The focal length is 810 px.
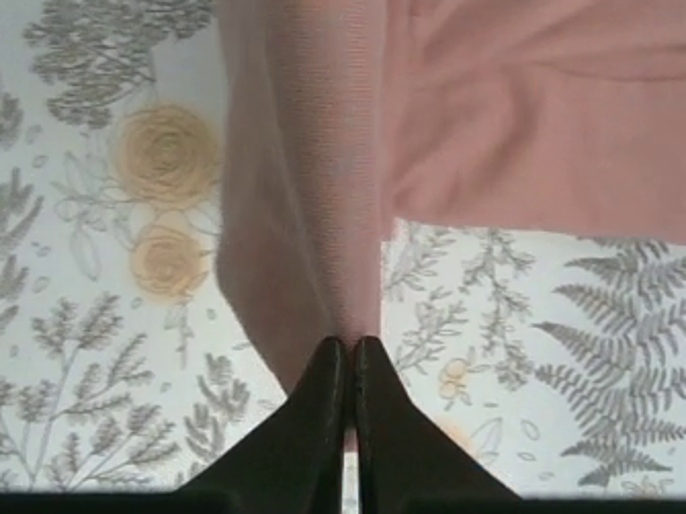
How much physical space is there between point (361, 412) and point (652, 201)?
287 millimetres

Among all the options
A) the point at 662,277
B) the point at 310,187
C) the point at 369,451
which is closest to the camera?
the point at 369,451

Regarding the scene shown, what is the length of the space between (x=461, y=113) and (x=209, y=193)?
10.7cm

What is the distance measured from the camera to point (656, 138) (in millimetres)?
348

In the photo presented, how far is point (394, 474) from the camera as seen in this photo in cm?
8.4

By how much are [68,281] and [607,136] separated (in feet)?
0.76

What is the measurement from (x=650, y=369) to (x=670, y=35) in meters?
0.15

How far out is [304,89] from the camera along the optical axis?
0.14m

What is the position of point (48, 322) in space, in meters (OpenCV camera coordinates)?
(-0.116, 0.026, 0.318)

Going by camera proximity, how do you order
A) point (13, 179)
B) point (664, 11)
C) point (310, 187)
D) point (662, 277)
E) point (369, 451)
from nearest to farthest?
point (369, 451) < point (310, 187) < point (13, 179) < point (664, 11) < point (662, 277)

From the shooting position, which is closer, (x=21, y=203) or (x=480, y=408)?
(x=21, y=203)

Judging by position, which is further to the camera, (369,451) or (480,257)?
(480,257)

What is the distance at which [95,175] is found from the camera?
0.31 metres

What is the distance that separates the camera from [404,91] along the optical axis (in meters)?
0.32

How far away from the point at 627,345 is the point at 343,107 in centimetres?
27.2

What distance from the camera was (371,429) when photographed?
9.8cm

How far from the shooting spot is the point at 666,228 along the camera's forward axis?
0.36 m

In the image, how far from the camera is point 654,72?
34.1cm

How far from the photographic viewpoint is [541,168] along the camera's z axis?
341mm

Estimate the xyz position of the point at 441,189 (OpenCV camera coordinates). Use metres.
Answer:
(0.041, -0.028, 0.335)

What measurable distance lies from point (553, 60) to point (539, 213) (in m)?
0.07

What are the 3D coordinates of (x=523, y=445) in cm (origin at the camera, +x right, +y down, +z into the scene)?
(8.3, 8.7, 37.1)
